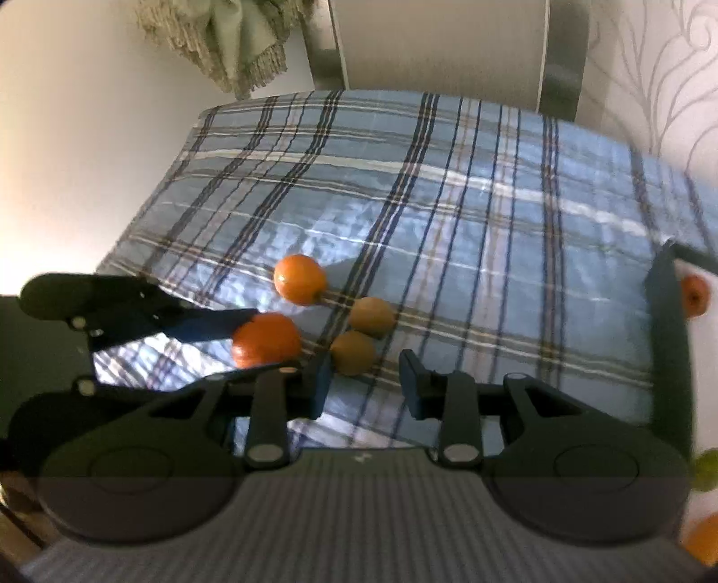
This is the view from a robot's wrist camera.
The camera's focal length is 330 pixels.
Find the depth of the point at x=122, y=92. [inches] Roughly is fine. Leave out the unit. 12
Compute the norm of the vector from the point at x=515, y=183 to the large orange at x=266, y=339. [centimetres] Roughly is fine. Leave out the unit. 24
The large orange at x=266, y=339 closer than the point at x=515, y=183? Yep.
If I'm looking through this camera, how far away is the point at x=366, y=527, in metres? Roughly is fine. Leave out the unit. 0.04
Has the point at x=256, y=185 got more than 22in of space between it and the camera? Nope.
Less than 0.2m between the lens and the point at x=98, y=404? Yep.
